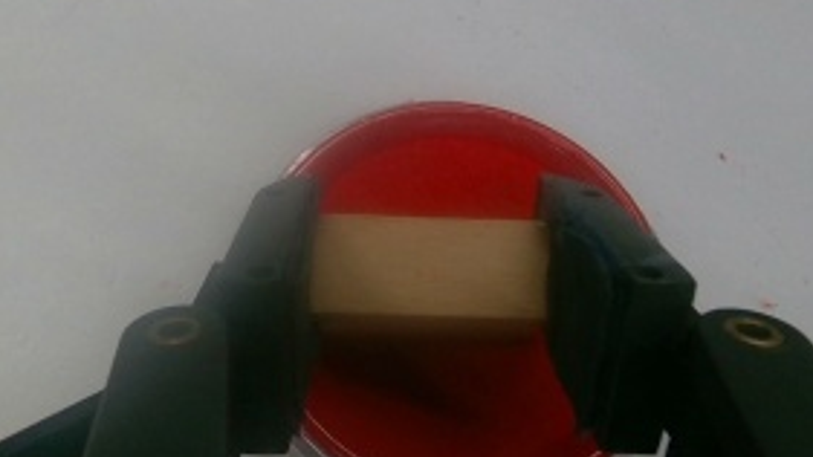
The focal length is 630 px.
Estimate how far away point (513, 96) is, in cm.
15.0
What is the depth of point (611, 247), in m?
0.076
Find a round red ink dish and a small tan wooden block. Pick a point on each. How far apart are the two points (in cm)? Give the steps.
Round red ink dish: at (438, 435), depth ≈ 10.1 cm
Small tan wooden block: at (415, 276), depth ≈ 8.7 cm
Offset across the image ≈ 2.8 cm
Depth offset = 10.1 - 8.7 = 1.4 cm
Straight-line distance = sqrt(offset across the image^2 + depth offset^2) = sqrt(2.8^2 + 1.4^2) = 3.1 cm
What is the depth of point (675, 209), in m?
0.140
